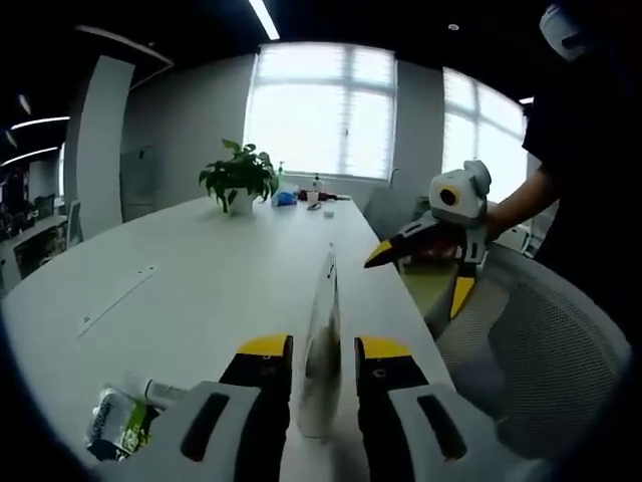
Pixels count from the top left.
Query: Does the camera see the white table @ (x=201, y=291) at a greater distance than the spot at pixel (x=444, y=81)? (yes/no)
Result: no
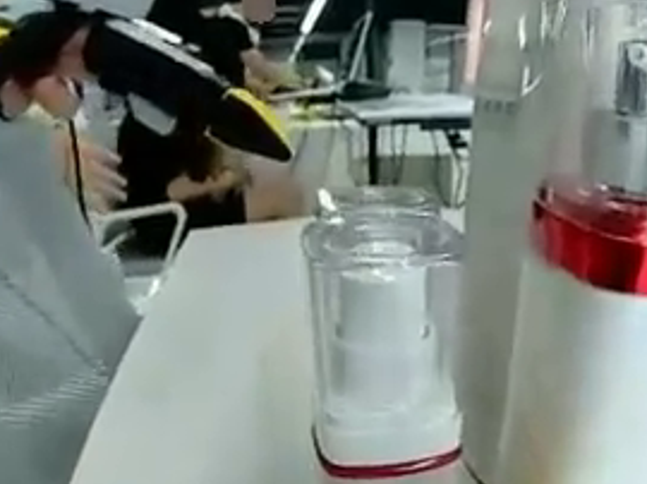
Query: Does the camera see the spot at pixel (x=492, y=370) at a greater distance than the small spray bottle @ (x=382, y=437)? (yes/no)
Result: yes
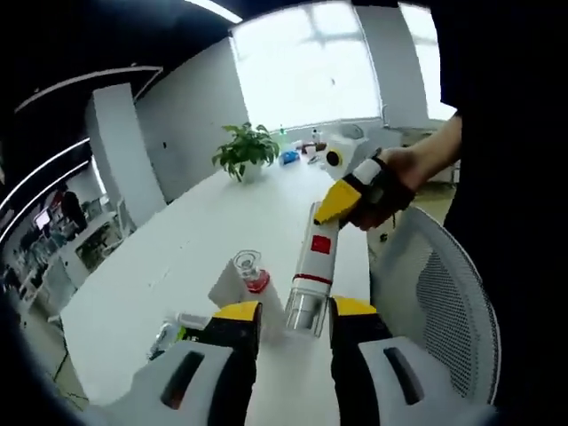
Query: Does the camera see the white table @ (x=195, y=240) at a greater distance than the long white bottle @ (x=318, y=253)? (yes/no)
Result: yes
